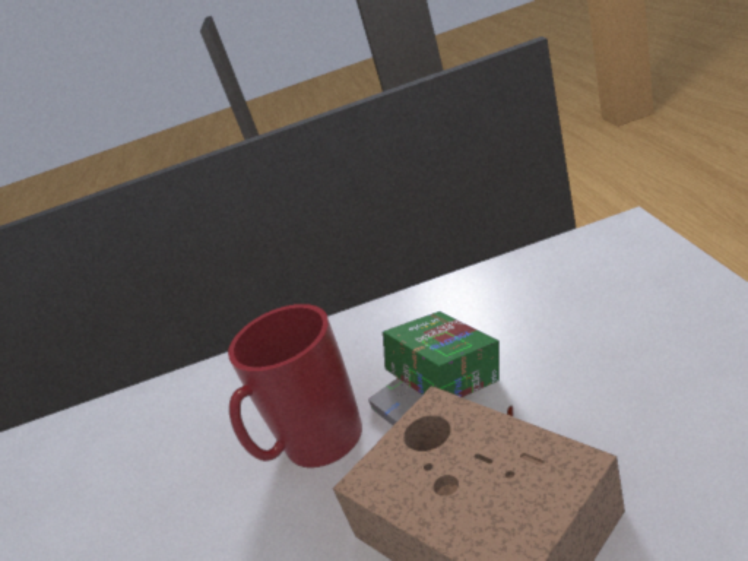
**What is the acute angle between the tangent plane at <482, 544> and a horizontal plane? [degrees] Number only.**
0

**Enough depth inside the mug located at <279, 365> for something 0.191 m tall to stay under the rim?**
No

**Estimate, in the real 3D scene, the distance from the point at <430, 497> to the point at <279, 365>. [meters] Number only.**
0.156

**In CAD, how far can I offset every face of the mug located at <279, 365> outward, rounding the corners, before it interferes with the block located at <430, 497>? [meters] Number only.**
0.063

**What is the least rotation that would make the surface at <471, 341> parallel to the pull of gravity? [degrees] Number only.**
75

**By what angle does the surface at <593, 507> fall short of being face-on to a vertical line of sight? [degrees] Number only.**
90

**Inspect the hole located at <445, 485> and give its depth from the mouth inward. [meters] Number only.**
0.010

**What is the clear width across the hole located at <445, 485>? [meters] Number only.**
0.018

